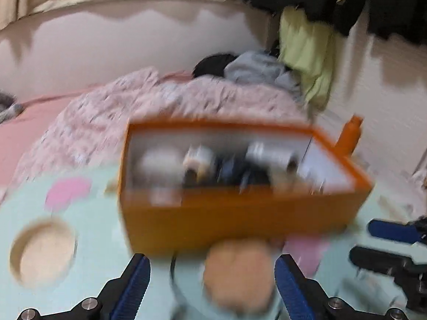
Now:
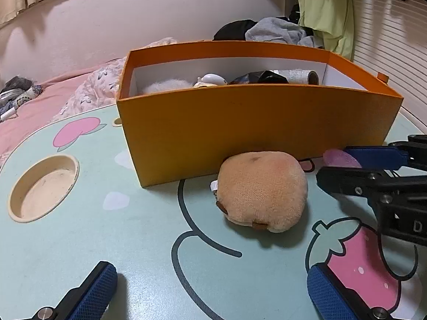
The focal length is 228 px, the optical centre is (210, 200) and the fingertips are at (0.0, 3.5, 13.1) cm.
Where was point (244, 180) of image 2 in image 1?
[228, 273]
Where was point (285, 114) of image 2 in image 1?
[266, 217]
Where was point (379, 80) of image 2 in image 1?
[353, 164]
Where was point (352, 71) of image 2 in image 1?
[330, 154]
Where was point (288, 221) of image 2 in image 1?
[259, 305]
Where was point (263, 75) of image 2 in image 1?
[247, 158]
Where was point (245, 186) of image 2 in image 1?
[228, 278]
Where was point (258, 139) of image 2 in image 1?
[242, 230]
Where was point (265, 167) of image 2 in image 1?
[245, 266]
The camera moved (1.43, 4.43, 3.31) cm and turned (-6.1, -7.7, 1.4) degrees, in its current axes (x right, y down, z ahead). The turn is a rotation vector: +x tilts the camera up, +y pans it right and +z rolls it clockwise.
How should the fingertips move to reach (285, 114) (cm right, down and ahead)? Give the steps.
In image 1: (266, 217)
Lens distortion: too large to triangulate
Depth: about 13.4 cm
Right of the camera: about 4.8 cm
Down from the camera: about -5.6 cm
From the fingertips = (right, down, depth) - fingertips = (4.8, -5.6, 13.4) - (0.0, 3.5, 13.1) = (4.8, -9.1, 0.3) cm
If I closed now, would that point be between the fingertips? no
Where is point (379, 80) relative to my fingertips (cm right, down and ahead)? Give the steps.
In image 1: (353, 164)
Lens distortion: too large to triangulate
Depth: about 16.0 cm
Right of the camera: about 17.3 cm
Down from the camera: about -12.4 cm
From the fingertips = (right, down, depth) - fingertips = (17.3, -12.4, 16.0) - (0.0, 3.5, 13.1) = (17.3, -15.9, 2.9) cm
If I closed now, would that point be between the fingertips? no
